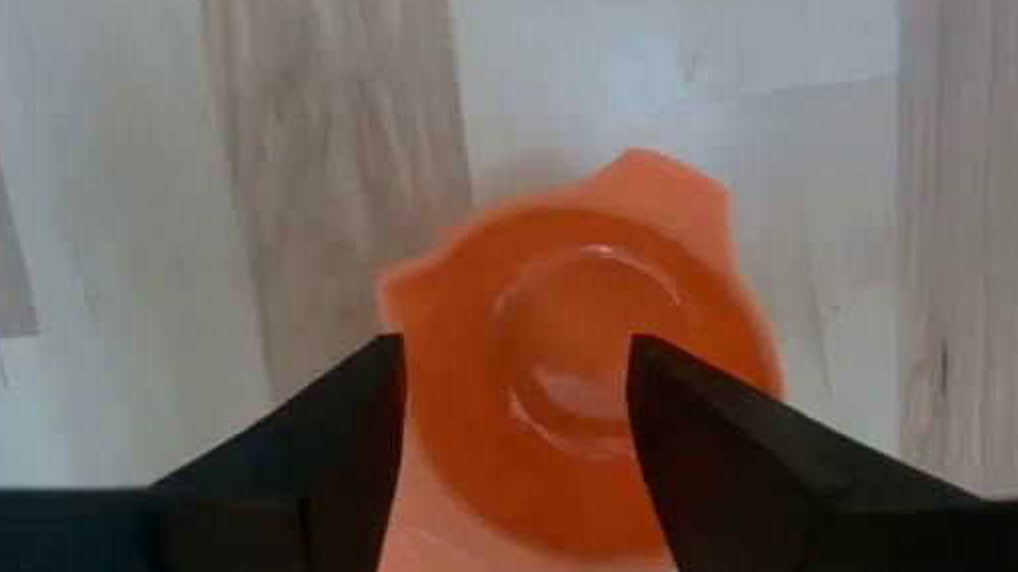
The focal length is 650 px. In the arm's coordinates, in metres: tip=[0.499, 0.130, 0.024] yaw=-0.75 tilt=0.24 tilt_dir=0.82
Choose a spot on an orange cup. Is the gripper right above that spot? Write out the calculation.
Orange cup: at (593, 263)
Going straight down, the gripper lands at: (515, 345)
Error right in the picture: about 0.014 m
Error up in the picture: about 0.016 m
Picture right, in the arm's axes = (cos(yaw), sin(yaw)) = (cos(-0.75), sin(-0.75)) = (0.732, -0.682)
Picture up, in the arm's axes = (-sin(yaw), cos(yaw)) = (0.682, 0.732)
Move = error right * picture right + error up * picture up = 0.014 * (0.732, -0.682) + 0.016 * (0.682, 0.732) = (0.021, 0.002) m
Target = tip + move = (0.499, 0.130) + (0.021, 0.002) = (0.520, 0.132) m
Distance to move = sqrt(0.021^2 + 0.002^2) = 0.021 m
Lined up (within 0.02 m)? 0.021 >= 0.02, so no
